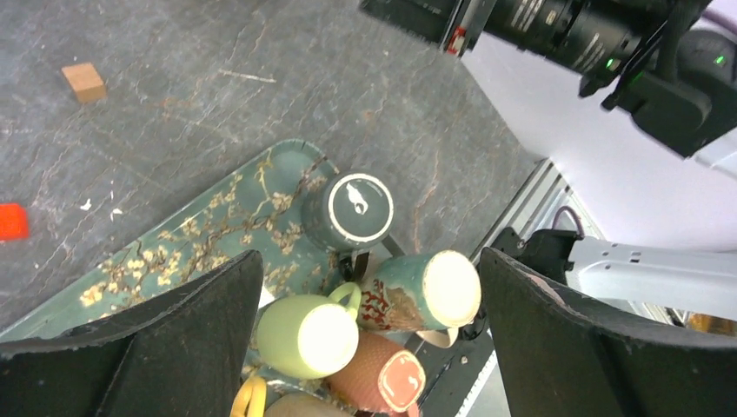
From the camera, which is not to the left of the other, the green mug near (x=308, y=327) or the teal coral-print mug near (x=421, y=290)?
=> the teal coral-print mug
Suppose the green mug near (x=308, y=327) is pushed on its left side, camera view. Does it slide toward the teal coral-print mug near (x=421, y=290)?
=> yes
